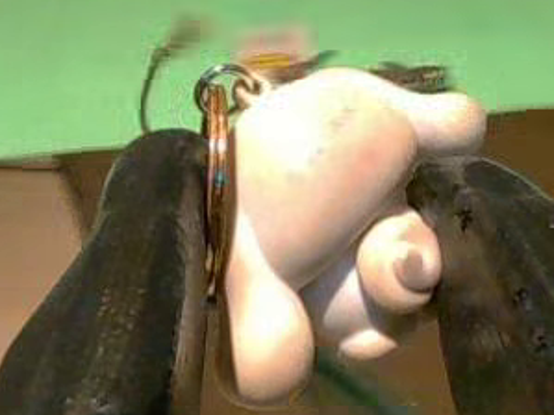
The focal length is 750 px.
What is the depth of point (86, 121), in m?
0.47
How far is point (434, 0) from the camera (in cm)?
56.6
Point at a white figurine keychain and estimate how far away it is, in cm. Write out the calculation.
Position in the image: (334, 150)
Endpoints: (336, 70), (363, 358)
Apparent size = √((363 − 336)² + (358 − 70)²) = 289 px
True size ≈ 3.8 cm
Distance from the camera = focal length × true size ÷ apparent size = 750 × 3.8 ÷ 289 = 9.9 cm
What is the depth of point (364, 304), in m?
0.10
